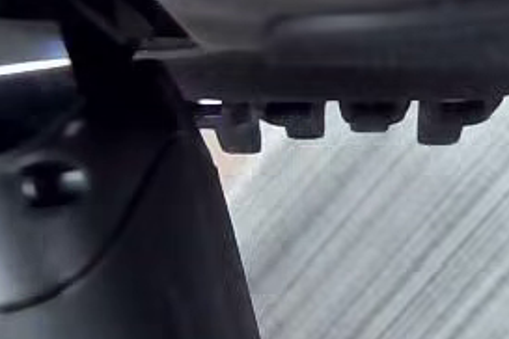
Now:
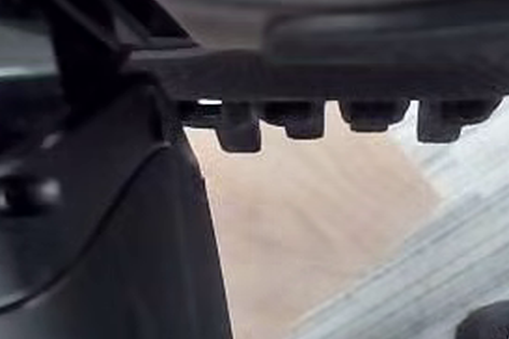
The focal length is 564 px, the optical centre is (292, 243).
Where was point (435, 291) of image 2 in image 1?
[292, 214]
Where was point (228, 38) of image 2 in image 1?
on the gripper
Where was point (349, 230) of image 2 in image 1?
hidden
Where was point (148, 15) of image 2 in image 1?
on the gripper
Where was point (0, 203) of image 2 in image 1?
on the gripper
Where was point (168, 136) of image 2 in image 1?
on the gripper
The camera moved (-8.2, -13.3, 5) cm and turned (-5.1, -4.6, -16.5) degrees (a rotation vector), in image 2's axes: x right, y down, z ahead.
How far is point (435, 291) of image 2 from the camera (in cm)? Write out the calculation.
Match in image 1: (292, 214)
Lens distortion: small
With the camera's turn undone = (292, 214) rotated by (5.1, 4.6, 16.5) degrees = (353, 172)
Disparity in y = 172 - 291 = -119 px
Pixels from centre = 172 - 243 = -71 px
Depth = (focal length * move down - pixels from centre * move ahead) / disparity = (564 * (-13.3) - (-71) * 5) / (-119) = (-7501.2 - (-355)) / (-119) = -7146.2 / (-119) = 60.1 cm
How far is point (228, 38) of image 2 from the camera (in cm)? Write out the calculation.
Match in image 1: it moves with the camera, so can't triangulate
Estimated depth ~ 5.8 cm
